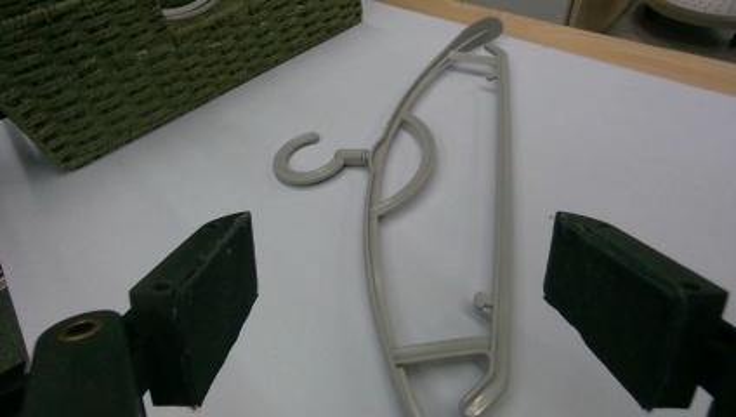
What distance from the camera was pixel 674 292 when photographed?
0.065 metres

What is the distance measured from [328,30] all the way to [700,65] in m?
0.388

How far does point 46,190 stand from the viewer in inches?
13.28

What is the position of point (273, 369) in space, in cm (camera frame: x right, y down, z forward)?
(-5.2, 8.8, 20.7)

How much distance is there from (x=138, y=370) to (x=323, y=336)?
0.158m

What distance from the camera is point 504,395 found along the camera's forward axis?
7.24 inches

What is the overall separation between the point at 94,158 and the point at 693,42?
189.3cm

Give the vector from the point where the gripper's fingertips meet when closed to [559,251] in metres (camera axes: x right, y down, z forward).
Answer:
(0.039, 0.004, -0.019)

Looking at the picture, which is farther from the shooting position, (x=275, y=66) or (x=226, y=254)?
(x=275, y=66)

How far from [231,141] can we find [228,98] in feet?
0.261

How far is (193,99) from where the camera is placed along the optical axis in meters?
0.387

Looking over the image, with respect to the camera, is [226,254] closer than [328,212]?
Yes

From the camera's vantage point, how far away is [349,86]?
38.6 cm

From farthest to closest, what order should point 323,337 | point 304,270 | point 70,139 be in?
1. point 70,139
2. point 304,270
3. point 323,337

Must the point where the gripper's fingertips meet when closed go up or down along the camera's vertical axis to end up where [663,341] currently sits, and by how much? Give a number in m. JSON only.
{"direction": "down", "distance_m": 0.017}

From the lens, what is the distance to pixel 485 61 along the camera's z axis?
37.6 cm

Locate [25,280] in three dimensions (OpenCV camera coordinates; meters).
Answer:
(-0.247, 0.052, 0.270)

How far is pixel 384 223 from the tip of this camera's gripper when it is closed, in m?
0.151

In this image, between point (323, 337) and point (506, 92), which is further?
point (506, 92)

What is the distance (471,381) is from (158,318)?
0.168 m

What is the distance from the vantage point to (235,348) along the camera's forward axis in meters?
0.217

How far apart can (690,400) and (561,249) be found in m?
0.036

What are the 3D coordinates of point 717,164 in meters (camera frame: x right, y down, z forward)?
(0.244, -0.031, 0.261)

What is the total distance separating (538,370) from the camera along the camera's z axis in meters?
0.189

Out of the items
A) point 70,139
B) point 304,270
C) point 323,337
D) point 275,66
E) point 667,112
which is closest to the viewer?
point 323,337

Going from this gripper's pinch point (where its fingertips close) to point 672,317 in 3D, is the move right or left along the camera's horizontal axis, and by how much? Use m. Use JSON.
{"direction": "right", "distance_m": 0.044}

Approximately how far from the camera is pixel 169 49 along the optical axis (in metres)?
0.351
